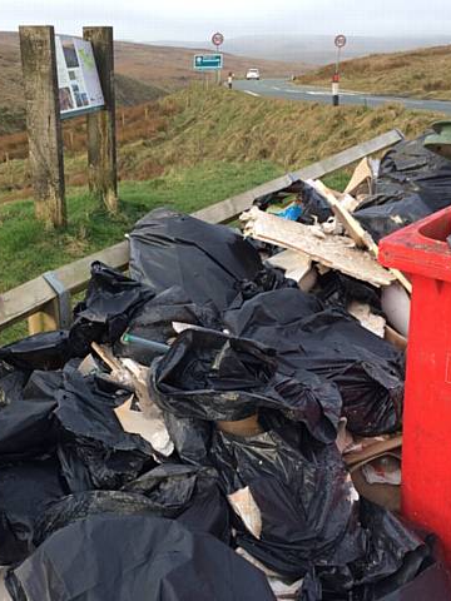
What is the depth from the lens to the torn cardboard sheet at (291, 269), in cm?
364.9
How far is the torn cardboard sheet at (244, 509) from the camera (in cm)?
218.8
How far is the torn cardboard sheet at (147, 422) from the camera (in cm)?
253.7
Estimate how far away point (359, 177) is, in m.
5.457
